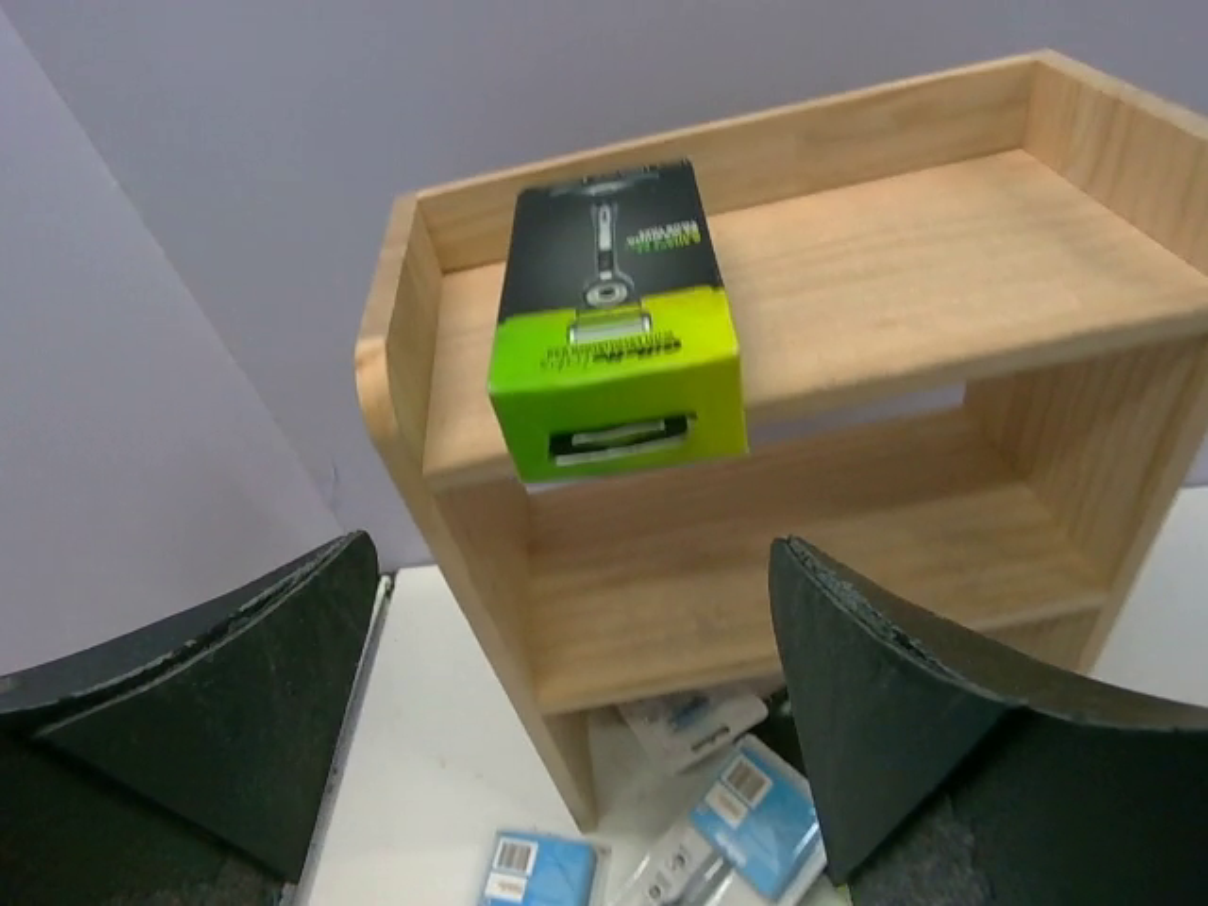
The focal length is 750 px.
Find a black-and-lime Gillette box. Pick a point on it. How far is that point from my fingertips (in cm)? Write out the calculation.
Where the fingertips would meet: pixel (575, 547), depth: about 14.9 cm
Black-and-lime Gillette box: pixel (614, 357), depth: about 28.3 cm
Forward = object depth - fingertip depth = 28.3 - 14.9 = 13.4 cm
Right of the fingertips: about 1.0 cm
Down from the fingertips: about -5.7 cm
Total distance = sqrt(forward^2 + right^2 + down^2) = sqrt(13.4^2 + 1.0^2 + (-5.7)^2) = 14.6 cm
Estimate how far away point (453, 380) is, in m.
0.39
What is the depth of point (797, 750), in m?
0.59
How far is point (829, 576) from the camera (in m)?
0.12
